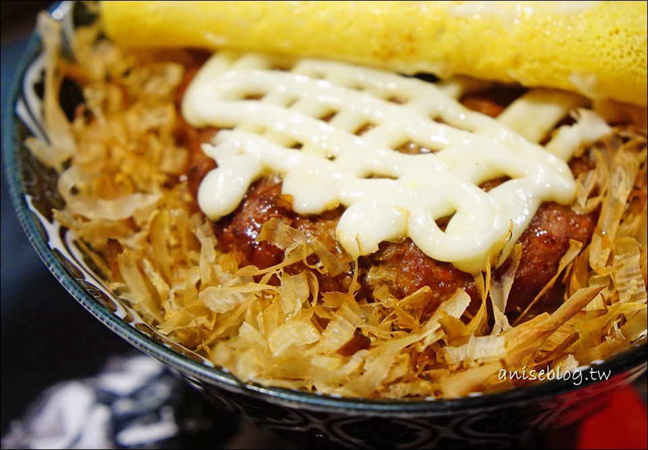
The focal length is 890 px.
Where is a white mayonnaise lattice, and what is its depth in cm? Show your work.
Location: (372, 163)
Endpoints: (183, 113), (574, 187)
Size in the image = sqrt((574 - 183)^2 + (187 - 113)^2) = 398 px
Real size: about 10.7 cm
Distance = focal length * real size / size in the image = 890 * 10.7 / 398 = 23.9 cm
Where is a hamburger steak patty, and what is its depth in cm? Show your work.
Location: (403, 253)
Endpoints: (214, 231), (584, 242)
Size in the image = sqrt((584 - 214)^2 + (242 - 231)^2) = 370 px
Real size: about 9.3 cm
Distance = focal length * real size / size in the image = 890 * 9.3 / 370 = 22.4 cm
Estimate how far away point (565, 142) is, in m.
0.242
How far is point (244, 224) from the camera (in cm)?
23.4
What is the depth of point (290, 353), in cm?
20.6
